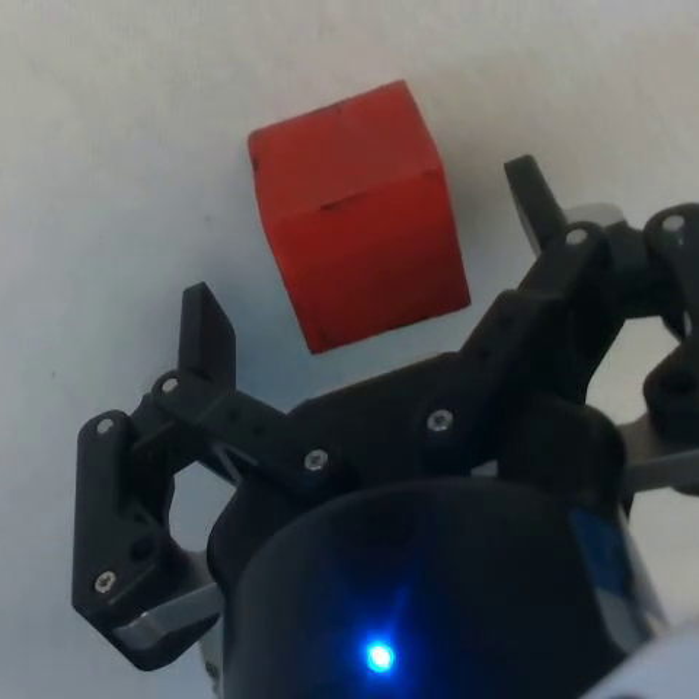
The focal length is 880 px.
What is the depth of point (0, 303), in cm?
29.9
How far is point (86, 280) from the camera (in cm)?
29.6
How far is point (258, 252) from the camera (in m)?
0.295
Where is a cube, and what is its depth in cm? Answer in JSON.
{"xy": [358, 213], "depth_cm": 23.1}
